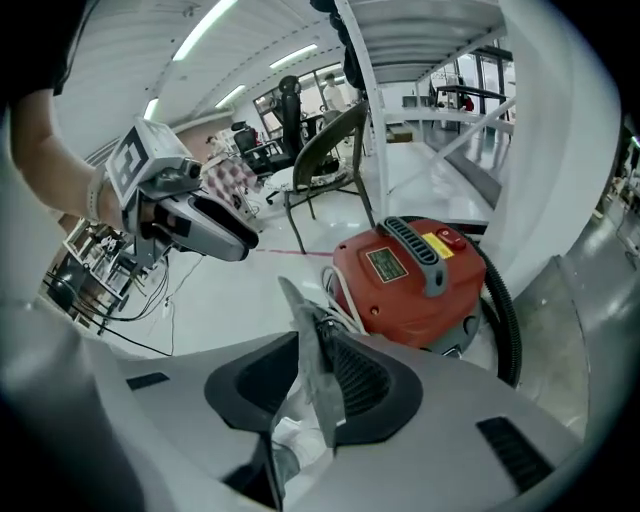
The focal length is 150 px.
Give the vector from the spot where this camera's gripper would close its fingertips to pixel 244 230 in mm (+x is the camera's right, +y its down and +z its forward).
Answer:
(-85, -84, 67)

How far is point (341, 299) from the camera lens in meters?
0.206

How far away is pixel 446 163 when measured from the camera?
859 mm

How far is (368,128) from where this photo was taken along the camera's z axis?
5.513 feet

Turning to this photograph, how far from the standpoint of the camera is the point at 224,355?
0.199 feet

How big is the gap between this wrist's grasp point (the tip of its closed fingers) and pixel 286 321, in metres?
0.622

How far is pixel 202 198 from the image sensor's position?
0.520 feet

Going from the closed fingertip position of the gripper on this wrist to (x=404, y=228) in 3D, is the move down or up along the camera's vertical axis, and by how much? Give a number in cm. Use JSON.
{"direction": "up", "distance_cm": 9.3}

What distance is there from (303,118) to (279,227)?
107.8 centimetres

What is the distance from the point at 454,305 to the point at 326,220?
3.206 feet

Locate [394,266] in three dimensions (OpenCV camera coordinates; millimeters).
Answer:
(112, 16, 208)

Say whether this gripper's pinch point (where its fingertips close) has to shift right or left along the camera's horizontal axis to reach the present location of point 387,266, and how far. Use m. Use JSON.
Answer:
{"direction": "right", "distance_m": 0.109}

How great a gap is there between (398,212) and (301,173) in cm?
46.2

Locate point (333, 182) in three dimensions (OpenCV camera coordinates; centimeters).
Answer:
(6.2, -31.2, 59.9)

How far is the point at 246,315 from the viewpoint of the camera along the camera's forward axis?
2.388 feet

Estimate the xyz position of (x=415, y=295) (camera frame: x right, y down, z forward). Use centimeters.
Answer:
(12.3, 5.0, 16.8)

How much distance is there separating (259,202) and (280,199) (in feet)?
0.987

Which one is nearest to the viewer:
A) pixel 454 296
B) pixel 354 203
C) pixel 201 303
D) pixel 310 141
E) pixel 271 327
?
pixel 454 296

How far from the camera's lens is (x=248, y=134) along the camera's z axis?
1.640 meters

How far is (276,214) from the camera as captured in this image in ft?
4.316

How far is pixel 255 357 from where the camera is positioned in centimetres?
6.5

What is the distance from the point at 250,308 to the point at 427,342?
2.658ft

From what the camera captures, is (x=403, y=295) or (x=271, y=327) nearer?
(x=403, y=295)

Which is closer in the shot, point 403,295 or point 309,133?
point 403,295

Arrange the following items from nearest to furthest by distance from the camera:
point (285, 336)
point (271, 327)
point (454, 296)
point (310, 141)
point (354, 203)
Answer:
point (285, 336) → point (454, 296) → point (310, 141) → point (271, 327) → point (354, 203)

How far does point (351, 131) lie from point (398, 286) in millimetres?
536

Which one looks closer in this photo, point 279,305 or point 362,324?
point 362,324
